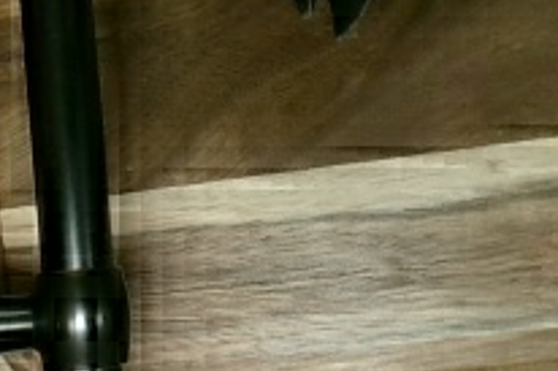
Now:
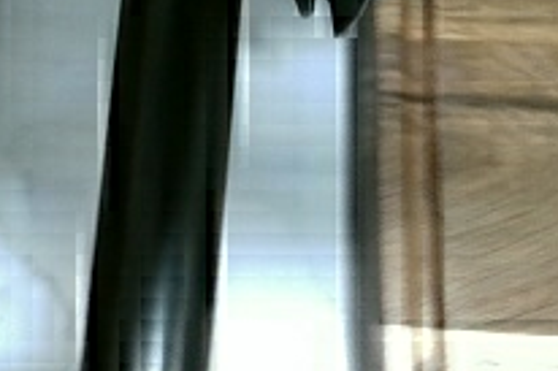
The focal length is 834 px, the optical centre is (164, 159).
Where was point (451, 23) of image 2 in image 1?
out of view
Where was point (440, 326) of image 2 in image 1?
[0, 209]
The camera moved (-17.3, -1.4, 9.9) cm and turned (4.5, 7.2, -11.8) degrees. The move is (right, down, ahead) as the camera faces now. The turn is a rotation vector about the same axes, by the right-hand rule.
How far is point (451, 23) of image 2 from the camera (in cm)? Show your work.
Same point in image 1: out of view, so can't triangulate
Estimated depth ≈ 21.8 cm
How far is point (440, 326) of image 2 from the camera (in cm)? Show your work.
Same point in image 1: (0, 209)
Lens distortion: small
Corrected for the turn = (0, 209) rotated by (-4.5, -7.2, 11.8) degrees = (-127, 230)
Shift in x = -127 - 440 = -567 px
Pixels from centre = -127 - 164 = -291 px
Depth = (focal length * move right - pixels from centre * move ahead) / shift = (834 * (-17.3) - (-291) * 9.9) / (-567) = (-14428.2 - (-2880.9)) / (-567) = -11547.3 / (-567) = 20.4 cm
